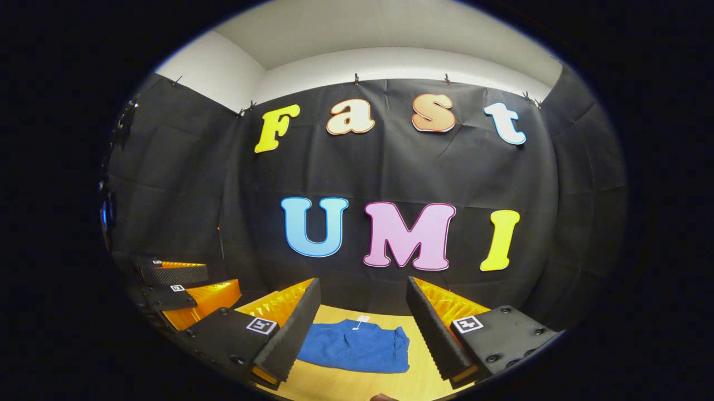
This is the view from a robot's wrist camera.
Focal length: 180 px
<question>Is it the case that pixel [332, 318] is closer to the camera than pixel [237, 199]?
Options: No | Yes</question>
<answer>Yes</answer>
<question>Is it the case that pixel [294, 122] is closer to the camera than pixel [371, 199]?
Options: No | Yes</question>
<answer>No</answer>
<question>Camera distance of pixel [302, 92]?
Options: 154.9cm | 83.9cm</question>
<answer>83.9cm</answer>
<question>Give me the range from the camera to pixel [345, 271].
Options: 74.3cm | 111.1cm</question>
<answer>74.3cm</answer>
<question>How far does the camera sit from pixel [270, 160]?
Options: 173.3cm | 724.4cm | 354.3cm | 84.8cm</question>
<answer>84.8cm</answer>
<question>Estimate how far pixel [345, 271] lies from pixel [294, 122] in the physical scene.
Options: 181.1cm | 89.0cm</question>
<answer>89.0cm</answer>
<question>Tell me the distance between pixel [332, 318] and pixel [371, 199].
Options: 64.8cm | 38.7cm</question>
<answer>64.8cm</answer>
